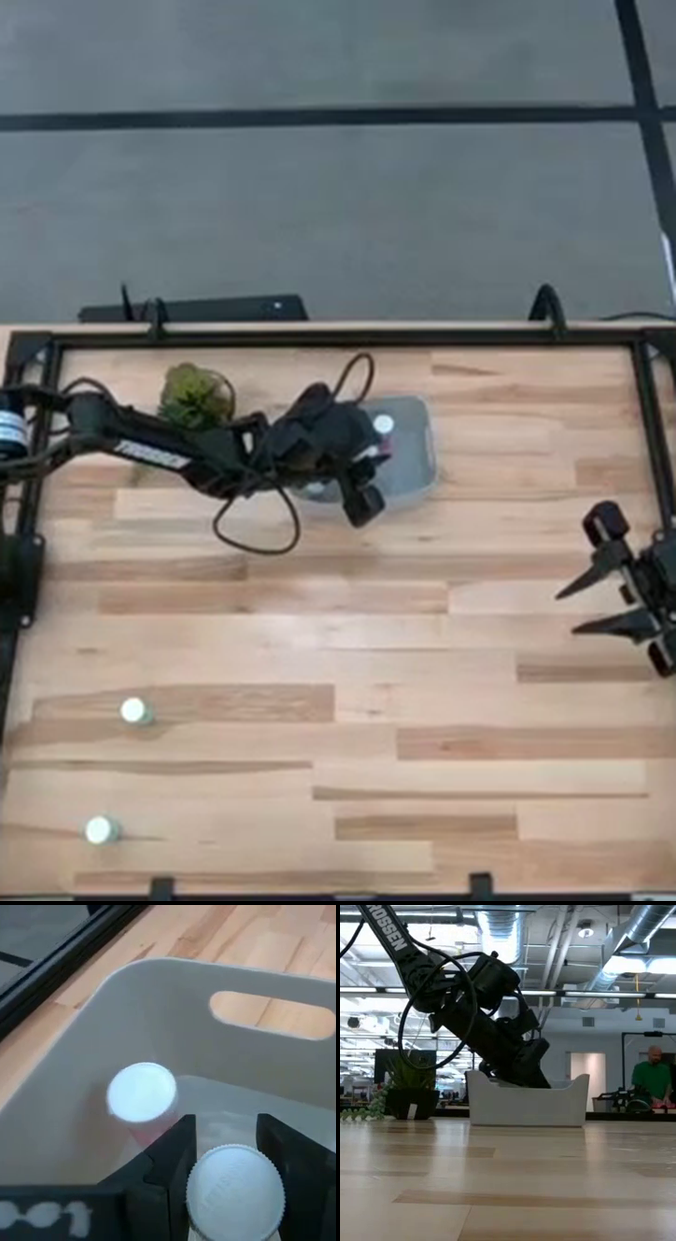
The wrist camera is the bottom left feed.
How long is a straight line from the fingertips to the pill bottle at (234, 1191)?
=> 3.6 cm
